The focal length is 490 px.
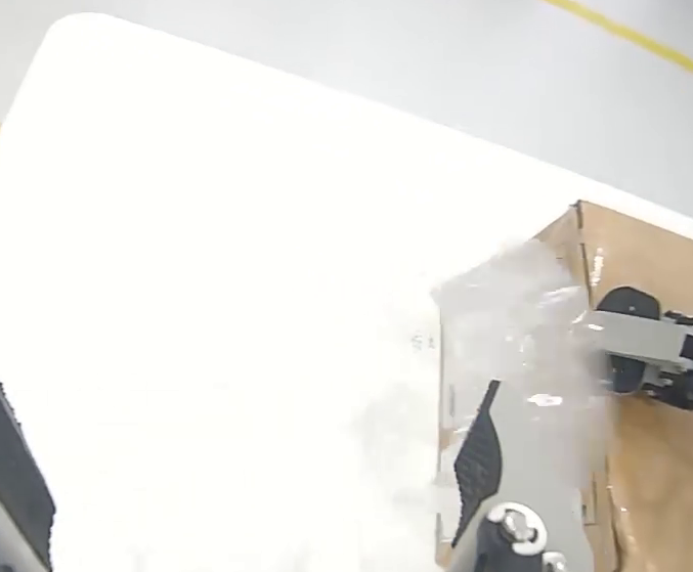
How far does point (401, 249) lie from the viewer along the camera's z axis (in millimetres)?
520

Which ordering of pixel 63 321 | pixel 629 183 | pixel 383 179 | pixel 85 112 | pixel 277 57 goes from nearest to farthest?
pixel 63 321
pixel 85 112
pixel 383 179
pixel 277 57
pixel 629 183

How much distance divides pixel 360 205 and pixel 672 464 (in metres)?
0.338

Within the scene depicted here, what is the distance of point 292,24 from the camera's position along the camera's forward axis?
162.2 cm

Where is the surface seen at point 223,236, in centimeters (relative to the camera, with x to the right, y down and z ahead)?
(-10.9, -4.5, 44.0)

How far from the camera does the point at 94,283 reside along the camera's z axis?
0.367 metres

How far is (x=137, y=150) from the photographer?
1.463 ft

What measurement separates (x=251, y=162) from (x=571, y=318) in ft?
1.042

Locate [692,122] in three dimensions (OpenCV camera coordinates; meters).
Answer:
(1.443, -0.679, 2.405)

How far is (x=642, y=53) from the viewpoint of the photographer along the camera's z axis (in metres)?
2.497

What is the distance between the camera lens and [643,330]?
0.958 feet

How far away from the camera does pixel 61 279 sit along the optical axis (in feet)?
1.172

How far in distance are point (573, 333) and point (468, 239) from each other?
0.842 ft

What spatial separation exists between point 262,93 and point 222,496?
415mm

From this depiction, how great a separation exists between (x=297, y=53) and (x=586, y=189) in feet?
3.778

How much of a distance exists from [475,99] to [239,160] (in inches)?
59.75

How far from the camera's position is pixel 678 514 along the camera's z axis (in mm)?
283

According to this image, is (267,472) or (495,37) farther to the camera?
(495,37)

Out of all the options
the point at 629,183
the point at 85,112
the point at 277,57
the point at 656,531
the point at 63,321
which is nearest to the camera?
the point at 656,531

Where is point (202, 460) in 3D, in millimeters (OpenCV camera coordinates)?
(-105, 129, 341)

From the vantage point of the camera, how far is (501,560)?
0.078 m

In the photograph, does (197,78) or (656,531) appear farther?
(197,78)

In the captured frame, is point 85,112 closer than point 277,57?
Yes
